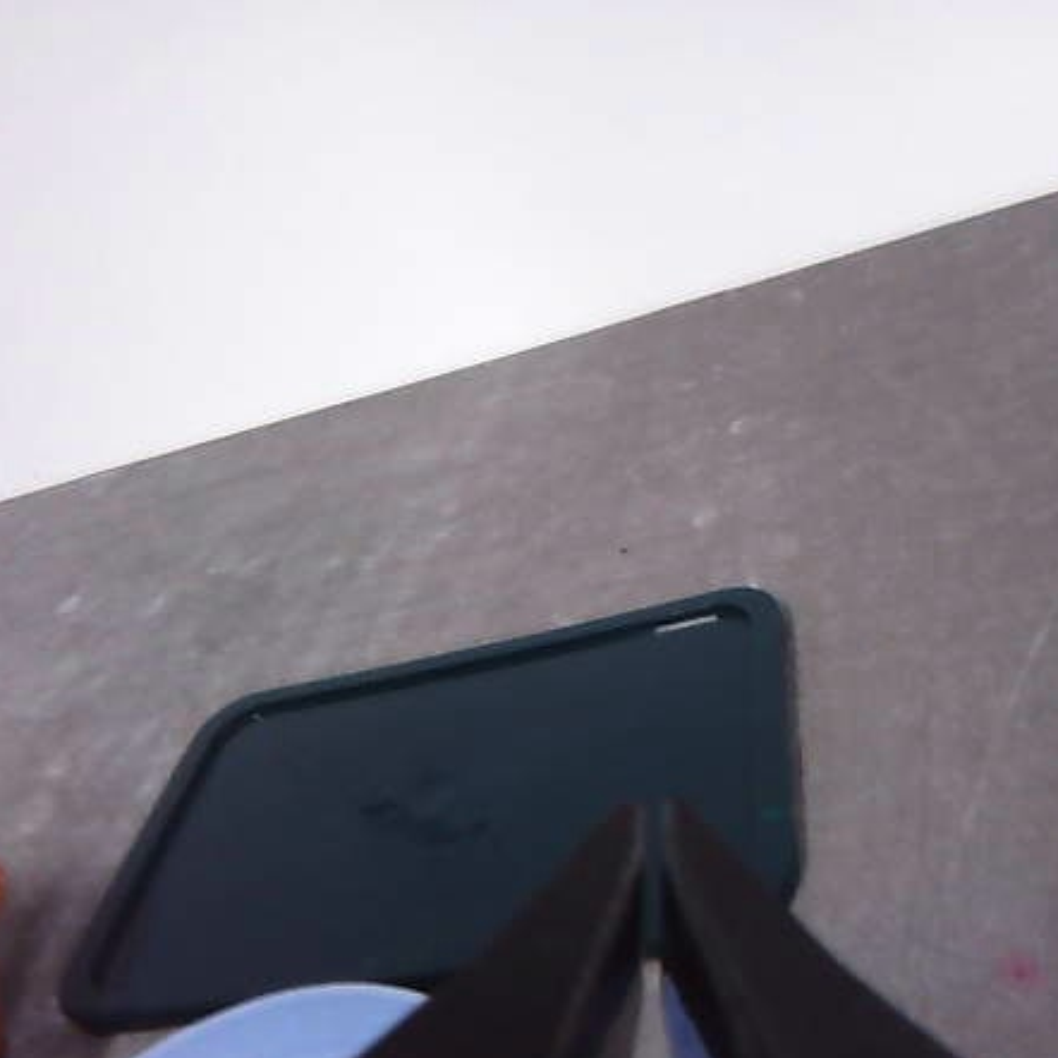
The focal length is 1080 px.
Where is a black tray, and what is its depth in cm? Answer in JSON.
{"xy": [348, 827], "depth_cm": 40.8}
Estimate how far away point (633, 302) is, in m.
0.760
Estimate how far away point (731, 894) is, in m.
0.098
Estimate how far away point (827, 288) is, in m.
0.696
